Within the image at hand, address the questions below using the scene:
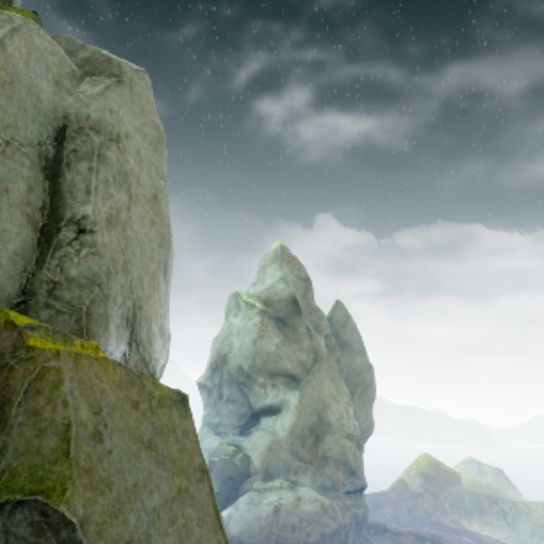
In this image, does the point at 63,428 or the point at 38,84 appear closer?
the point at 63,428

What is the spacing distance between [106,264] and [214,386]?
50566mm

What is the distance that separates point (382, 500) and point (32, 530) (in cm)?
7222

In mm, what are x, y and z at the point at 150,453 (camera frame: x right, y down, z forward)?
(-1790, 2544, 8619)

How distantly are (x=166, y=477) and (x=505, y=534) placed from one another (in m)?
71.8

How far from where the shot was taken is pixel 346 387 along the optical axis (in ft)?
210

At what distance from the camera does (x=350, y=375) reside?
227ft

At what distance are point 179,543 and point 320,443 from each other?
47620 mm

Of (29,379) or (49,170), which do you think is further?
(49,170)

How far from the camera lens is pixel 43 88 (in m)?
11.9

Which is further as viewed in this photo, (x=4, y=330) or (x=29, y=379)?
(x=4, y=330)

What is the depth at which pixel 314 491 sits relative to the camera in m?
50.3

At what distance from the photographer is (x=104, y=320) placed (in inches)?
474

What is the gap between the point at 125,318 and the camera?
13.2 m

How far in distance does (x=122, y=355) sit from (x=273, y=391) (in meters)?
45.6

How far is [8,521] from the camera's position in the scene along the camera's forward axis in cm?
683

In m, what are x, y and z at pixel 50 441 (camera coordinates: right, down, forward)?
(-2.82, 2.07, 7.43)

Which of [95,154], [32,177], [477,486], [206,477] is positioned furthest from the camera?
[477,486]

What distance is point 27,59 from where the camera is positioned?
444 inches

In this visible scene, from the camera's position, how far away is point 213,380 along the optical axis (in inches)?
2437

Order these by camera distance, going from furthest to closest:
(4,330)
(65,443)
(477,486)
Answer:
(477,486) → (4,330) → (65,443)

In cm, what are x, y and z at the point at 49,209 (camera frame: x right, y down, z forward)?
(-476, -139, 1180)

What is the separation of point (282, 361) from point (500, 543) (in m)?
31.7
